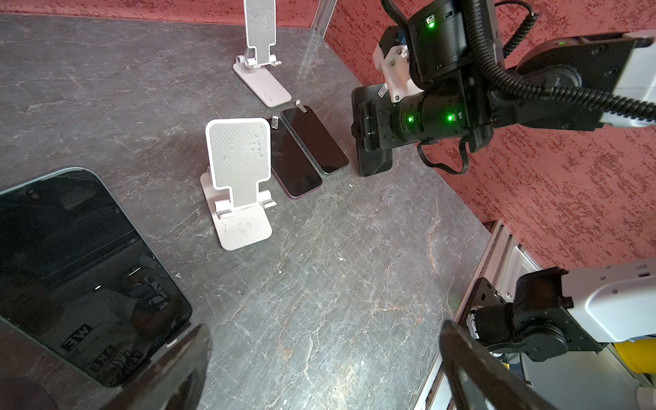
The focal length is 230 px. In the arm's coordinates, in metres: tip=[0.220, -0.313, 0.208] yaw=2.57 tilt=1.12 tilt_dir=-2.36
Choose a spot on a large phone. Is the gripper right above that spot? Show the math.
Large phone: at (92, 296)
Where the gripper would land: (249, 358)
Gap right in the picture ≈ -0.120 m
Gap up in the picture ≈ 0.026 m
Picture right, in the arm's axes = (cos(yaw), sin(yaw)) = (cos(2.57), sin(2.57)) = (-0.841, 0.541)
Picture up, in the arm's axes = (-sin(yaw), cos(yaw)) = (-0.541, -0.841)
Move = gap right · picture right + gap up · picture up = -0.120 · (-0.841, 0.541) + 0.026 · (-0.541, -0.841) = (0.087, -0.087) m
Target = tip + move = (0.220, -0.313) + (0.087, -0.087) = (0.307, -0.400) m
Length of the move = √(0.087² + (-0.087)²) = 0.123 m
Lined up (within 0.02 m)? 0.123 ≥ 0.02, so no
